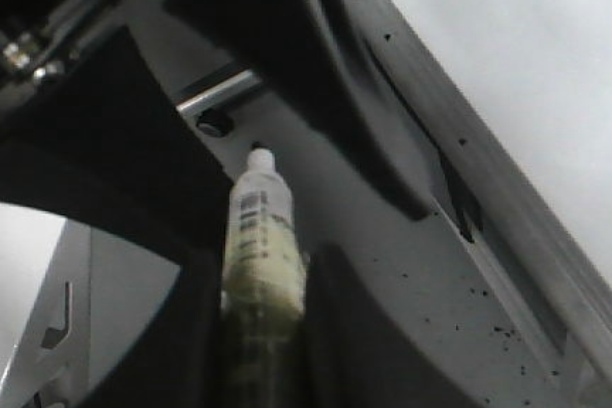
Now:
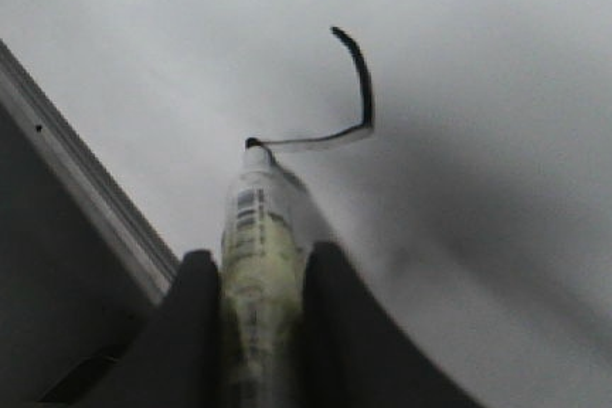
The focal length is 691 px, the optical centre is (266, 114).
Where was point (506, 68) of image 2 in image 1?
out of view
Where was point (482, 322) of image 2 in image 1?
out of view
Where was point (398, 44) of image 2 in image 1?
out of view
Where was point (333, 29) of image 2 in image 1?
out of view
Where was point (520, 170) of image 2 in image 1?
out of view
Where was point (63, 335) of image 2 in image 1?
hidden
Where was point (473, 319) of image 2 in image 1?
out of view
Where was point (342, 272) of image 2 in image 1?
on the gripper
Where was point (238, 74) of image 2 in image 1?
out of view
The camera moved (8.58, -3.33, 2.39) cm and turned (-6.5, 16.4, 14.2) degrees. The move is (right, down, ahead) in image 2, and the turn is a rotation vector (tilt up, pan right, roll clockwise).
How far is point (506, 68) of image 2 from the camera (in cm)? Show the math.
In image 1: out of view, so can't triangulate
Estimated depth ≈ 13.7 cm
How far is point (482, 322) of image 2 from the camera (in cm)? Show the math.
In image 1: out of view, so can't triangulate
Estimated depth ≈ 15.3 cm
